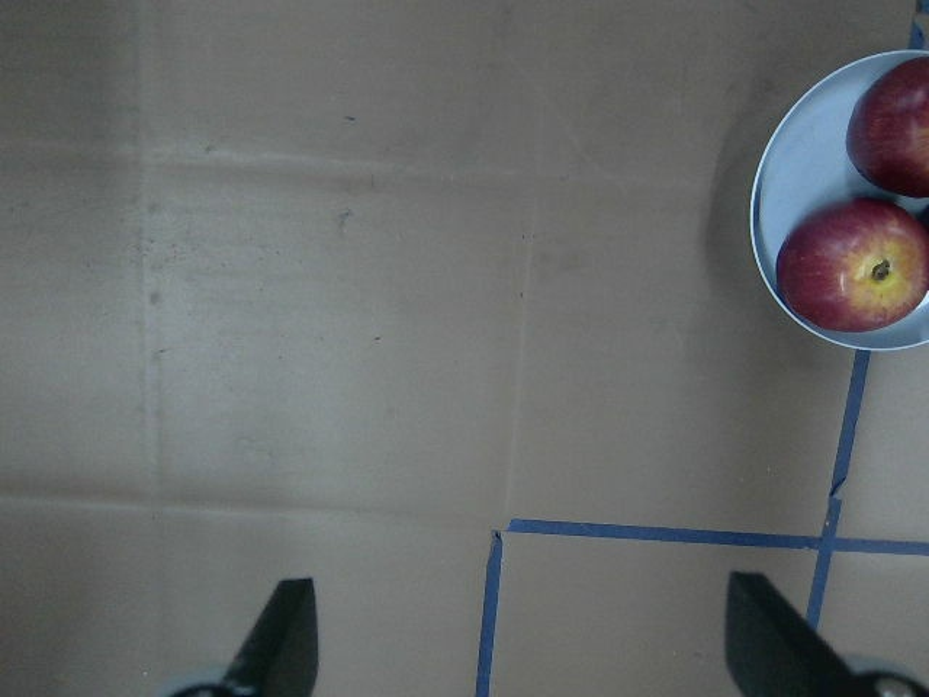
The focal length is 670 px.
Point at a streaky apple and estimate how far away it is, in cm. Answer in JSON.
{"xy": [852, 265], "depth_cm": 37.6}
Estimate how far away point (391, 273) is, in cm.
44.4
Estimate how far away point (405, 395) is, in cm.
46.0
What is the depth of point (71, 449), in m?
0.47
